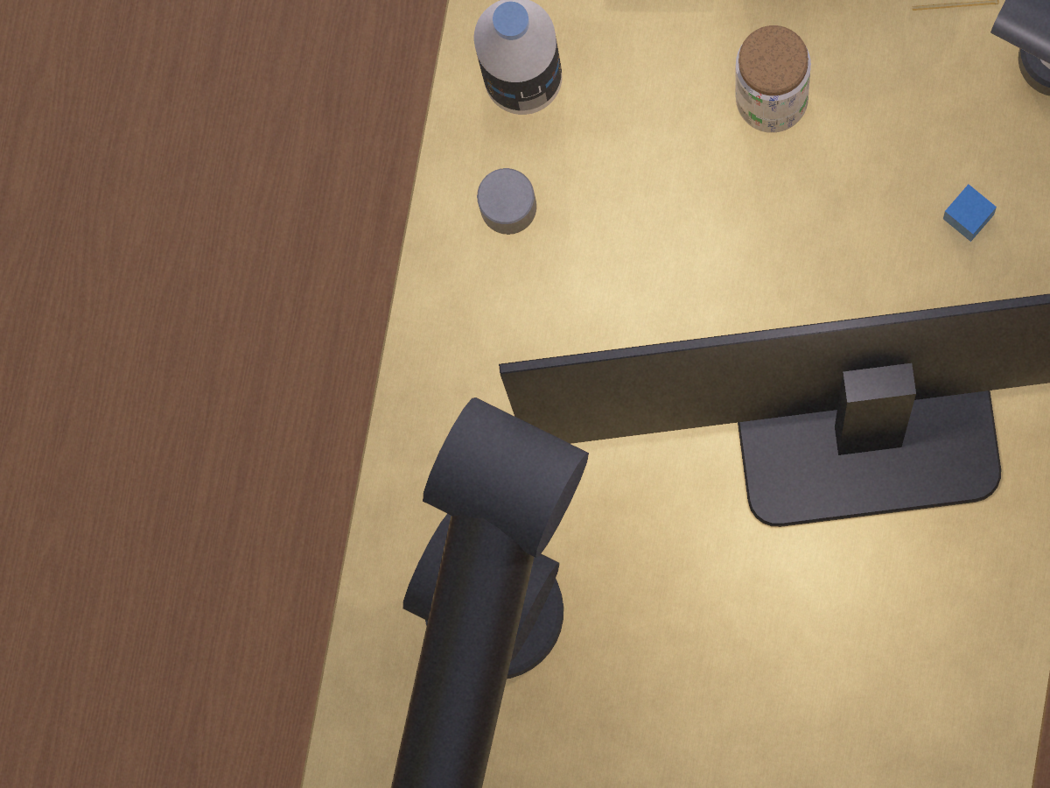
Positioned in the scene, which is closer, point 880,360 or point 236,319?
point 880,360

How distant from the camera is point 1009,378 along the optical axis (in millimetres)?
3158

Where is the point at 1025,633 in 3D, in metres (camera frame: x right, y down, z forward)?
(0.430, 0.205, 3.258)

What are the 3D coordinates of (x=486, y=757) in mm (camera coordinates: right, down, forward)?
(-30, 284, 2963)

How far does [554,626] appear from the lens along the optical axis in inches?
127.81

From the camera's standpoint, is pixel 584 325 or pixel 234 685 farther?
pixel 234 685

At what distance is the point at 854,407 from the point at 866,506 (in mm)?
246

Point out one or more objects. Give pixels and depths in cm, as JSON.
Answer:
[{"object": "hex key", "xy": [955, 4], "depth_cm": 335.3}, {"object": "monitor", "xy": [816, 404], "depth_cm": 316.8}]

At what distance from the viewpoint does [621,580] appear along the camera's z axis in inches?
129.34

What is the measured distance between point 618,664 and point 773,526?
0.589ft

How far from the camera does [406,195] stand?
4268 mm

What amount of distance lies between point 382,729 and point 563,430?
12.90 inches

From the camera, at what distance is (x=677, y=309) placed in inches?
130.84

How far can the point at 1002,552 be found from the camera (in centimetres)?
327.1

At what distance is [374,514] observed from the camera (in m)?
3.307

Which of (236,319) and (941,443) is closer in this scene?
(941,443)

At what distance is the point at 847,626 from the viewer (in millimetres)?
3268

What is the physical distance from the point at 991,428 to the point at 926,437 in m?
0.057
